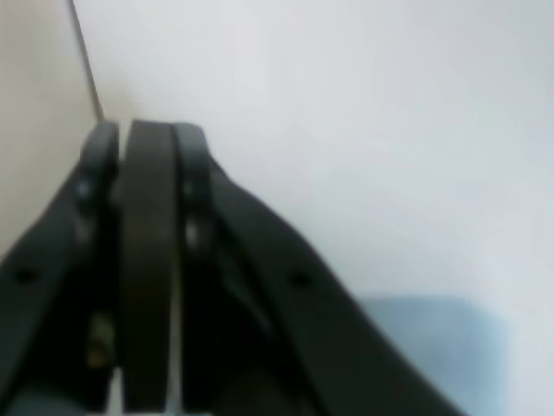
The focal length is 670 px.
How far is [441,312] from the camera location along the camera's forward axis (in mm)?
158

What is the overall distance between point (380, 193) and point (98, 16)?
7.8 cm

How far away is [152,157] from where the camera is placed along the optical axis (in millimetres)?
101

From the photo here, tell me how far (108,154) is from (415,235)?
0.260ft

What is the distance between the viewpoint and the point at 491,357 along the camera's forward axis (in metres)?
0.16

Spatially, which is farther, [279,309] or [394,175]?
[394,175]

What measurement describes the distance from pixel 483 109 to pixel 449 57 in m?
0.01

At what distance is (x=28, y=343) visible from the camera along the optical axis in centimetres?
6.8

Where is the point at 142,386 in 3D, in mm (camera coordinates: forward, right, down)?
(90, -19, 25)

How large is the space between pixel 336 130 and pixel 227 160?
26 mm

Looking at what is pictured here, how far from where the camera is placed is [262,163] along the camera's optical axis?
157 millimetres

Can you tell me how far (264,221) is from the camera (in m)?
0.10

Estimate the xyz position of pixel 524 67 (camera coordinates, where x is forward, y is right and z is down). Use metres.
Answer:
(0.155, 0.051, -0.030)

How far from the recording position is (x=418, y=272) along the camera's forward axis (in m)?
0.16

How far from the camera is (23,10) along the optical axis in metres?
0.16

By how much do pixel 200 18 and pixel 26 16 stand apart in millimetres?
43

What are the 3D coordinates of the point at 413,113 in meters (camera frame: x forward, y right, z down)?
(0.156, 0.029, -0.021)

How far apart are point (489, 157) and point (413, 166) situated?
0.62 inches

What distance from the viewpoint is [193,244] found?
9.1 centimetres
